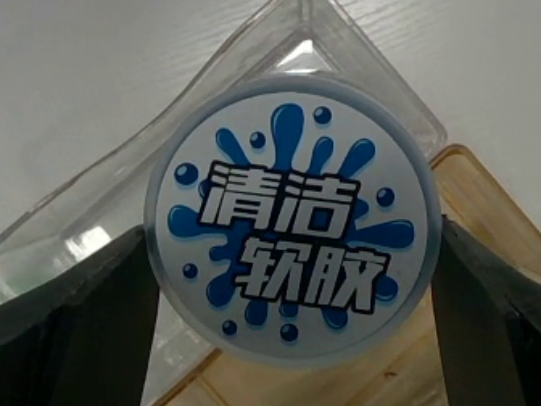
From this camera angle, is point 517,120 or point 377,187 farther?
point 517,120

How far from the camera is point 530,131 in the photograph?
0.948 feet

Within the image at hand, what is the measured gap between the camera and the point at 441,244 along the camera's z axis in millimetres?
132

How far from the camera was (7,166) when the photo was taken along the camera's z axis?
29.8 cm

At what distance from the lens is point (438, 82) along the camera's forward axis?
0.947 ft

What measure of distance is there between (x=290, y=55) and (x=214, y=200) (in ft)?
0.56

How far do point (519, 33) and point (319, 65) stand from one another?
0.313 feet

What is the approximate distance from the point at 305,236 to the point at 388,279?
0.78 inches

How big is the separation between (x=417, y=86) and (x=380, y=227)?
0.17 metres

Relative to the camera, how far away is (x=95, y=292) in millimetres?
107

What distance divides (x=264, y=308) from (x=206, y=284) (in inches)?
0.52

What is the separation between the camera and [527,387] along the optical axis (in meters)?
0.08

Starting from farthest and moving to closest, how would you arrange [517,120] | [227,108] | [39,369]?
[517,120] > [227,108] > [39,369]

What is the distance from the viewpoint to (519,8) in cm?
28.5

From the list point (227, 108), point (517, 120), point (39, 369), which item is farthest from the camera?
point (517, 120)

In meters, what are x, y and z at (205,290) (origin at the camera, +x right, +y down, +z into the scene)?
(-0.014, 0.018, 0.139)

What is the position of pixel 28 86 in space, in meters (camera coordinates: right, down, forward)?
(-0.110, -0.053, 0.295)

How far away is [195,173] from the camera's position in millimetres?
133

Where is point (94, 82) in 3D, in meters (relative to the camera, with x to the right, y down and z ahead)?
(-0.080, -0.055, 0.294)

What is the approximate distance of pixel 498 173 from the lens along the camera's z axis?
0.955ft

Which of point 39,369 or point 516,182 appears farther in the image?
point 516,182

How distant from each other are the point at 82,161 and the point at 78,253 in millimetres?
42

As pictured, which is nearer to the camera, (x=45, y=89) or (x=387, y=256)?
(x=387, y=256)
